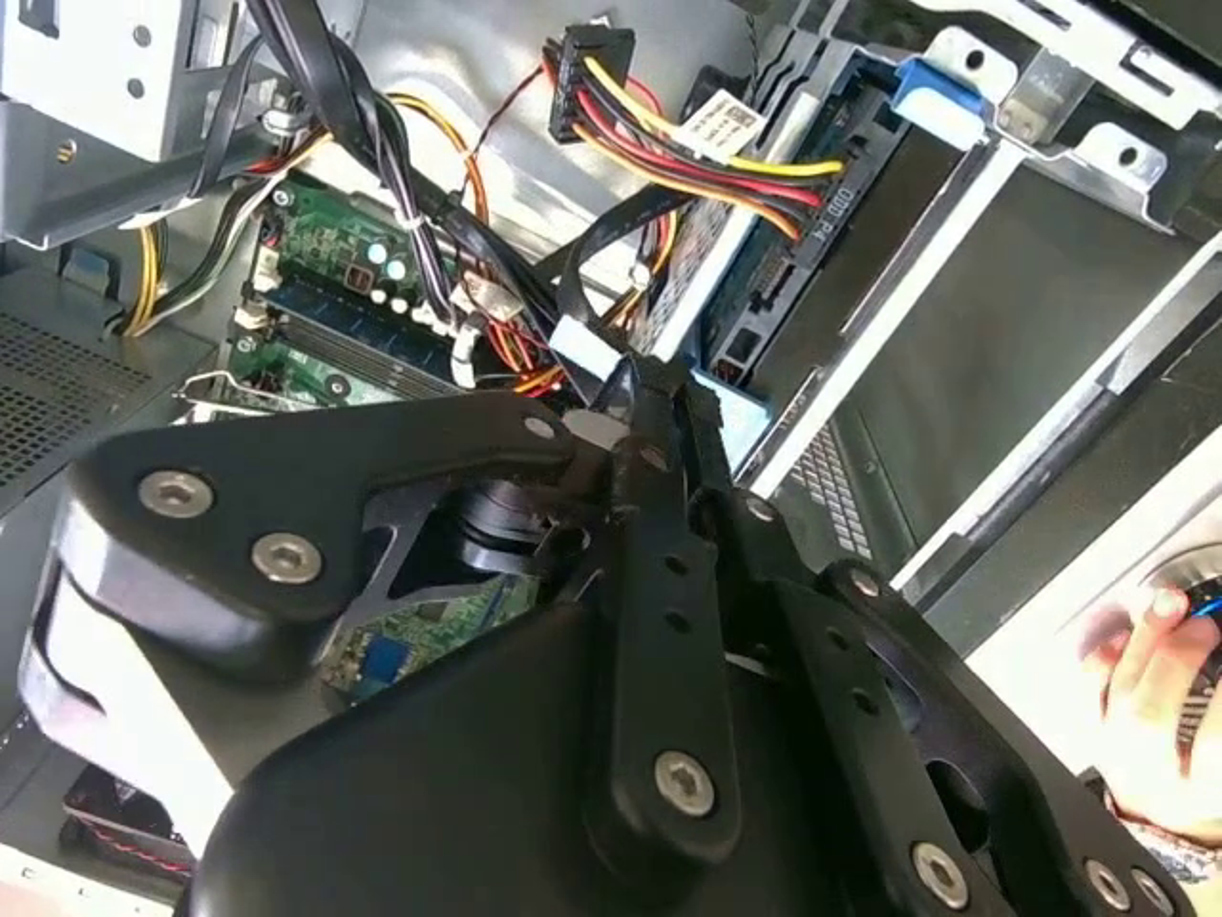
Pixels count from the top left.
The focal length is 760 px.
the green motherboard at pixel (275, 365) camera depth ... 34 cm.
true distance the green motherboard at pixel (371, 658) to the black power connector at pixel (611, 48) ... 35 cm.
